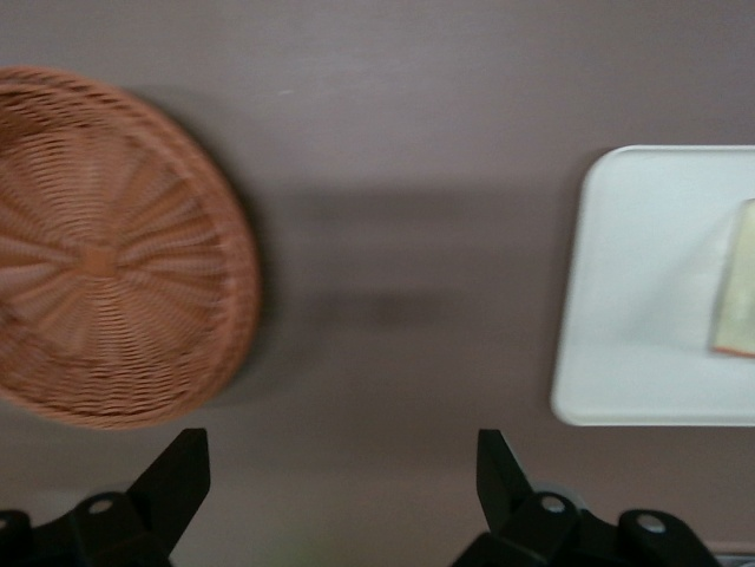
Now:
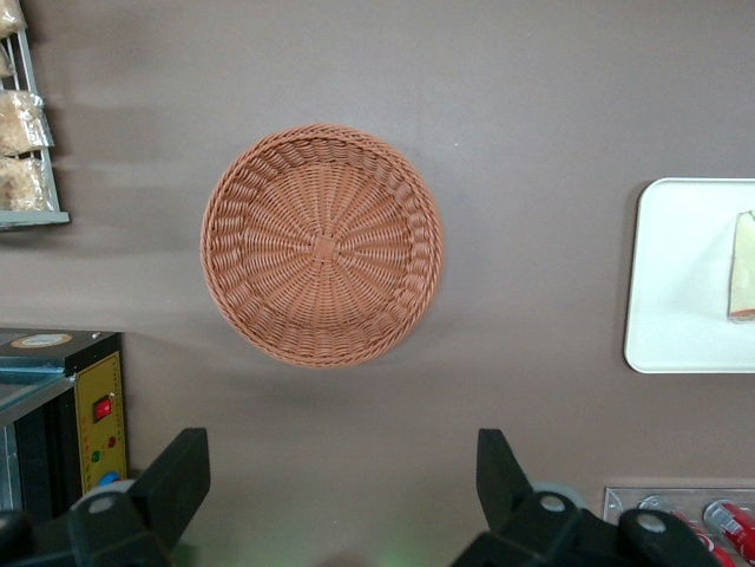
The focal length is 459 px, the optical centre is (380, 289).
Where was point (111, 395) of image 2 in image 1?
out of view
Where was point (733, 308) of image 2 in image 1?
[718, 339]
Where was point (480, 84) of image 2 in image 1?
out of view
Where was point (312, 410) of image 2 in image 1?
[134, 461]
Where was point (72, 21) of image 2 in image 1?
out of view
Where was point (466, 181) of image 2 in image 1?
[307, 152]
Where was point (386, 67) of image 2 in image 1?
out of view
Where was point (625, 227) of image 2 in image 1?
[562, 221]
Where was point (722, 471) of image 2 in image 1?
hidden
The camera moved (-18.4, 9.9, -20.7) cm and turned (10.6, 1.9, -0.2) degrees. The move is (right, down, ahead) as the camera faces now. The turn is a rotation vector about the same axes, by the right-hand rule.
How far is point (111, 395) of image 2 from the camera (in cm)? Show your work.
Same point in image 1: out of view, so can't triangulate
Estimated depth ≈ 60.1 cm
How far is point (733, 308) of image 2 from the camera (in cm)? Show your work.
Same point in image 1: (718, 339)
Lens distortion: small
With the camera's turn undone = (718, 339) rotated by (-10.6, -1.9, 0.2) degrees = (707, 427)
Shift in y = 427 - 308 = 119 px
Pixels from centre = 427 - 289 = 138 px
Depth = (focal length · move down - pixels from centre · move ahead) / shift = (459 · 9.9 - 138 · (-20.7)) / 119 = (4544.1 - (-2856.6)) / 119 = 7400.7 / 119 = 62.2 cm
